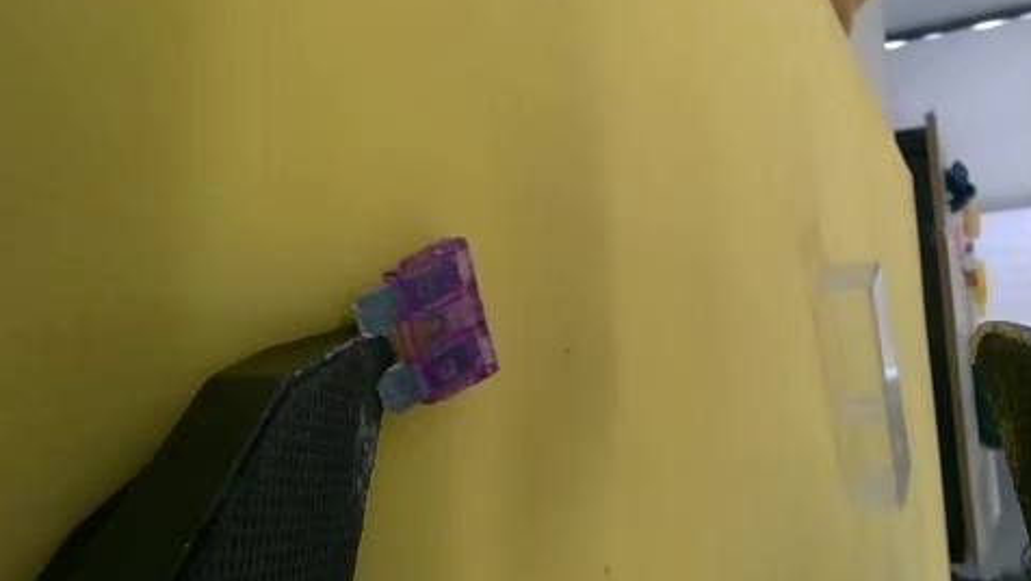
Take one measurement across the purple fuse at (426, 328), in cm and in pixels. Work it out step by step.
True span ≈ 1.7 cm
Endpoints: (404, 259), (449, 397)
Span in the image = √((449 − 404)² + (397 − 259)²) = 145 px
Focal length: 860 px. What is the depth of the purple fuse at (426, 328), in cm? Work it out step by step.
Distance from the camera = focal length × true span / span in the image = 860 × 1.7 / 145 = 10.1 cm
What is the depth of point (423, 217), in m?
0.118
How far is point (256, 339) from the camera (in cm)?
8.9
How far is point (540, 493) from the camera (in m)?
0.131
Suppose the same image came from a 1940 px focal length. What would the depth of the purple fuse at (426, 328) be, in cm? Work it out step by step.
Distance from the camera = focal length × true span / span in the image = 1940 × 1.7 / 145 = 22.7 cm
